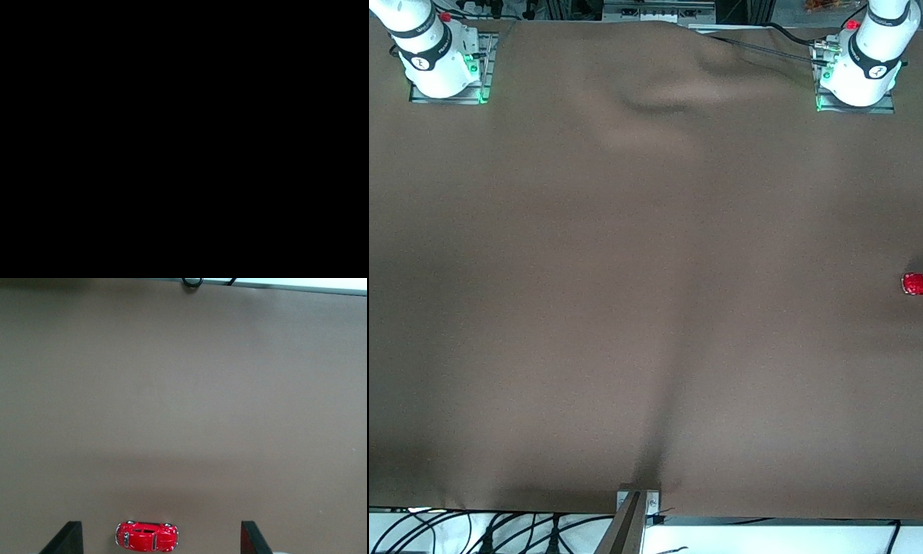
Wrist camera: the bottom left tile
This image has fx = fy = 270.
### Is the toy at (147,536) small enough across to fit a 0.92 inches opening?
No.

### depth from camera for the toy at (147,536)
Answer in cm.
46.2 centimetres.

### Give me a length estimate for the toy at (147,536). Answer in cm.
11.2 centimetres.

